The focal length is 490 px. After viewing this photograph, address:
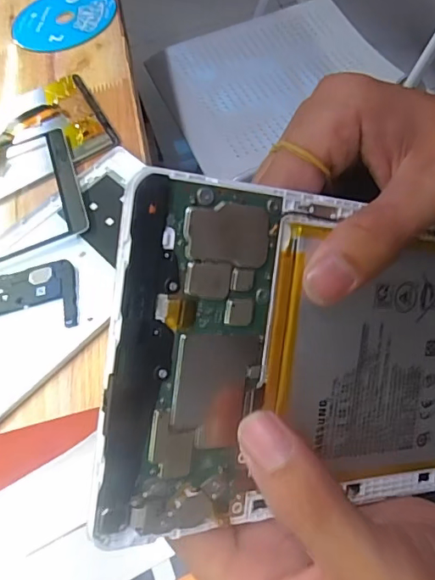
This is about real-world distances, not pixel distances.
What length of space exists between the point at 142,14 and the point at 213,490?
5.202 ft

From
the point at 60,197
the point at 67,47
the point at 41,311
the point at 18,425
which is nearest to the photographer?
the point at 18,425

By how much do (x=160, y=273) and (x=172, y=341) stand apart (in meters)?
0.023

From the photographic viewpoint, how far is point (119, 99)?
0.434 metres

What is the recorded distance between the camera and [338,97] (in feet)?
0.564

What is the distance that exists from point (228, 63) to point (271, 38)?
103 mm

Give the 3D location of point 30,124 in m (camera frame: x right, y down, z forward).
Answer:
(-0.167, -0.150, 0.432)

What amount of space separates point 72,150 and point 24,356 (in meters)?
0.178

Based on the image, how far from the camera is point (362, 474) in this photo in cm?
20.5

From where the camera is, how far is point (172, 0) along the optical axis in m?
1.437

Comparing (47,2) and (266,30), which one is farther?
(266,30)

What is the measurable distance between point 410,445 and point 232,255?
120mm

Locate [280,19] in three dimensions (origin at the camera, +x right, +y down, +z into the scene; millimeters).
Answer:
(118, -514, 878)

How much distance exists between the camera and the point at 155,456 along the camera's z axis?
16.6cm

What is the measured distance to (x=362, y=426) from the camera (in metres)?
0.201

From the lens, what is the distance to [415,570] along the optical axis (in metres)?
0.147

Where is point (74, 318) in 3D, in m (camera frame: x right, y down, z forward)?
(-0.096, 0.017, 0.339)

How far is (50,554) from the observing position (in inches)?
10.21

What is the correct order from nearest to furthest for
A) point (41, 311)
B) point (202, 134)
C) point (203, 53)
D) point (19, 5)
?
1. point (41, 311)
2. point (19, 5)
3. point (202, 134)
4. point (203, 53)

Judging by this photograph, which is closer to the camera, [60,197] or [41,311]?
[41,311]

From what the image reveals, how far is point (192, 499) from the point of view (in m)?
0.175

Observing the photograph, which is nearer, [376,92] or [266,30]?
[376,92]

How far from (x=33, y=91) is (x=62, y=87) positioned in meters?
0.028
